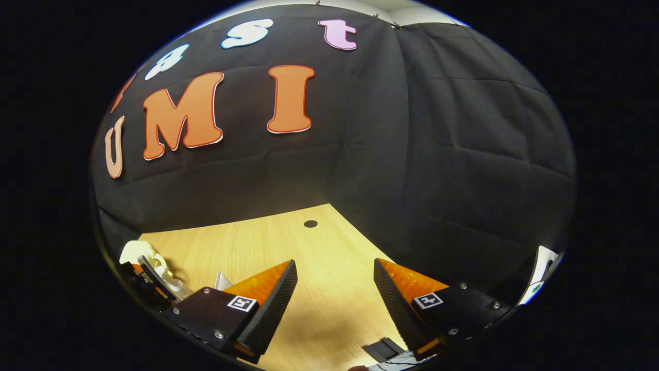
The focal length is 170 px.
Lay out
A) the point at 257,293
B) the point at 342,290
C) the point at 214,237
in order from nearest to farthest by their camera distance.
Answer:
1. the point at 257,293
2. the point at 342,290
3. the point at 214,237

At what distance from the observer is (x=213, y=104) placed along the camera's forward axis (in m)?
0.375

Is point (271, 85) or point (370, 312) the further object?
point (271, 85)

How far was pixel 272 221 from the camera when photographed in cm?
63.8

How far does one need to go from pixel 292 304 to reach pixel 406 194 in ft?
2.092

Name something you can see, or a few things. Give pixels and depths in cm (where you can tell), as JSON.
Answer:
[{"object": "suitcase", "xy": [136, 252]}, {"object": "desk", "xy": [319, 309], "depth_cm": 26.5}]

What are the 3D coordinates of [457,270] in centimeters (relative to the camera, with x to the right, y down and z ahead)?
(57.2, 40.9, 48.6)

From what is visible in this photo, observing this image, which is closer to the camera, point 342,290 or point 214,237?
point 342,290

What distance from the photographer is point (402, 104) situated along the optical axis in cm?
55.5

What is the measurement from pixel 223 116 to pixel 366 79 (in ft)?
2.018

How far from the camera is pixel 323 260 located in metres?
0.425

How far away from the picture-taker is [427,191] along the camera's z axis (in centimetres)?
59.5

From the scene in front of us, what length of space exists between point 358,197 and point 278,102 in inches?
23.81

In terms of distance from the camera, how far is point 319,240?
0.518 m

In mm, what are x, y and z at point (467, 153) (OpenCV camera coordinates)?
(481, -148, 417)

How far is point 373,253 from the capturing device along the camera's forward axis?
0.442 m

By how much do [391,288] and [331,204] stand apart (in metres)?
0.711

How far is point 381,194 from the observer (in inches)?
29.09
